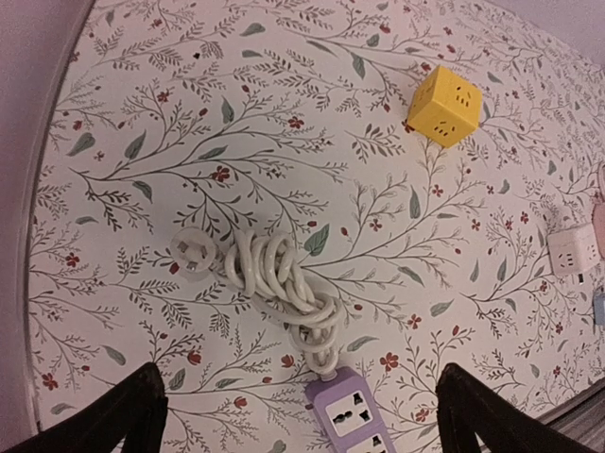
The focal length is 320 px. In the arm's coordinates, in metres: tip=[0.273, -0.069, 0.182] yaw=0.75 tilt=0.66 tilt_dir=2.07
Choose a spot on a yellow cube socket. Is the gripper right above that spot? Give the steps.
Yellow cube socket: at (444, 112)
Where the gripper would land: (260, 324)
Error right in the image ≈ 0.171 m
Error up in the image ≈ 0.200 m
Image right, in the arm's axes = (cos(yaw), sin(yaw)) = (cos(0.75), sin(0.75)) = (0.732, 0.682)
Image up, in the arm's axes = (-sin(yaw), cos(yaw)) = (-0.682, 0.732)
Move = error right × image right + error up × image up = 0.171 × (0.732, 0.682) + 0.200 × (-0.682, 0.732) = (-0.011, 0.263) m
New position = tip + move = (0.273, -0.069) + (-0.011, 0.263) = (0.262, 0.194) m
Length of the move = √((-0.011)² + 0.263²) = 0.263 m
Lined up (within 0.02 m)? 0.263 ≥ 0.02, so no
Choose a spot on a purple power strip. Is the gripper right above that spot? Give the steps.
Purple power strip: at (345, 408)
Where the gripper would land: (260, 324)
Error right in the image ≈ 0.068 m
Error up in the image ≈ -0.071 m
Image right, in the arm's axes = (cos(yaw), sin(yaw)) = (cos(0.75), sin(0.75)) = (0.732, 0.682)
Image up, in the arm's axes = (-sin(yaw), cos(yaw)) = (-0.682, 0.732)
Move = error right × image right + error up × image up = 0.068 × (0.732, 0.682) + (-0.071) × (-0.682, 0.732) = (0.098, -0.006) m
New position = tip + move = (0.273, -0.069) + (0.098, -0.006) = (0.371, -0.075) m
Length of the move = √(0.098² + (-0.006)²) = 0.098 m
Lined up (within 0.02 m)? 0.098 ≥ 0.02, so no
